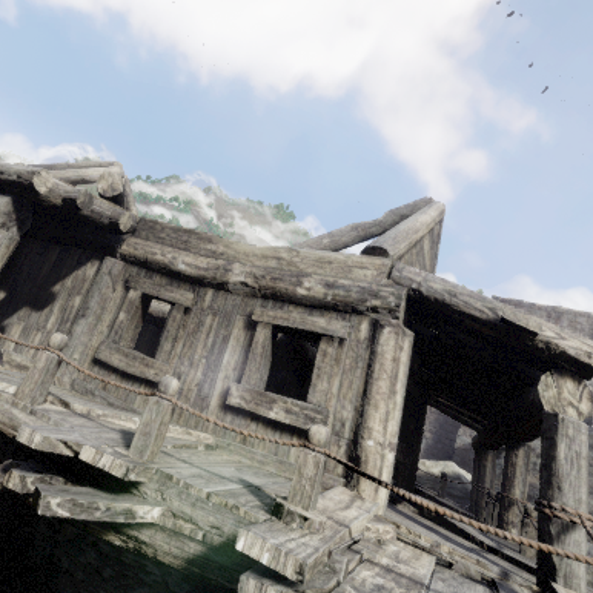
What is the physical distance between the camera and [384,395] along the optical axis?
238 inches

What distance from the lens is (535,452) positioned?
17.2m

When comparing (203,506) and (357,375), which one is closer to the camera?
(203,506)

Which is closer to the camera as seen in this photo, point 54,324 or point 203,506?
point 203,506

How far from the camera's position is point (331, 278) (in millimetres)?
6859

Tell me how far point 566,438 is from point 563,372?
0.78 metres

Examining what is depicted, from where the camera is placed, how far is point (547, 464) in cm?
562

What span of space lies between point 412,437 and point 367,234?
428cm

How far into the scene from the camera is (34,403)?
4804mm

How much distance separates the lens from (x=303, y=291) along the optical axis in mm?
6830

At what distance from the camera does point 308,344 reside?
481 inches

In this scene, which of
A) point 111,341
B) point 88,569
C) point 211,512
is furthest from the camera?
point 111,341

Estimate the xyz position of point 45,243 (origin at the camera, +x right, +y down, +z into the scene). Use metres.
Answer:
(-4.64, -0.97, 8.53)

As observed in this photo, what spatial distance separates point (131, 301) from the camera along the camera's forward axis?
7.64m

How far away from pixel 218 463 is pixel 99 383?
288cm

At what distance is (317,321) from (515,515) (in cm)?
583

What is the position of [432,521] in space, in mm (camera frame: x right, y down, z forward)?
(2007, 3422, 7819)

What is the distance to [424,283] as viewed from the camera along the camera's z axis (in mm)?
6537

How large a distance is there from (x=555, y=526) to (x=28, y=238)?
897 cm

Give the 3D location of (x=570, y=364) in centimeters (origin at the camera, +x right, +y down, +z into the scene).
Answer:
(300, 76, 592)

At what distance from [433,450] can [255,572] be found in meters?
30.5

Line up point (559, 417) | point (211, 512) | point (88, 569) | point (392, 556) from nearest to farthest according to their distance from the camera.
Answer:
1. point (211, 512)
2. point (392, 556)
3. point (559, 417)
4. point (88, 569)
